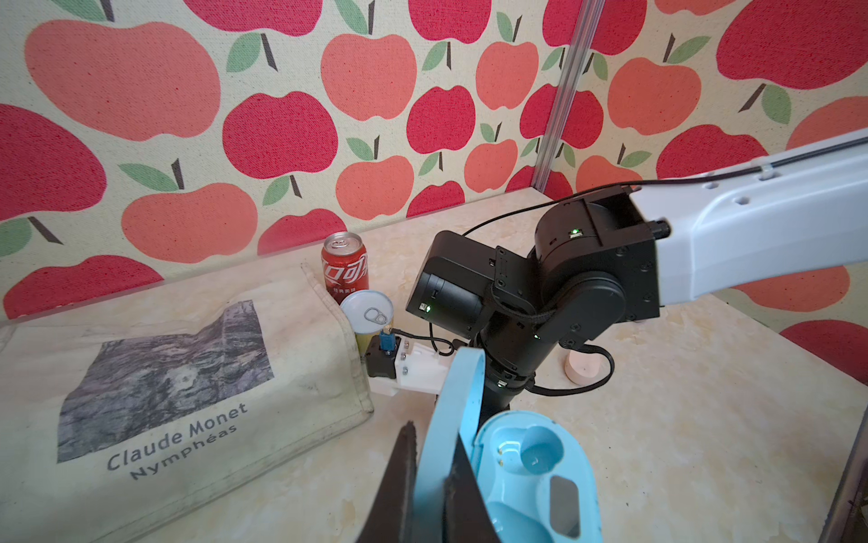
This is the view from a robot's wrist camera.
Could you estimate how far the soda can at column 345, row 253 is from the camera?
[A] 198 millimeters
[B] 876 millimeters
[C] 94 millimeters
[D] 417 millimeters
[D]

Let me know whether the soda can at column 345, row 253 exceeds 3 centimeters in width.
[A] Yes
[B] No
[A]

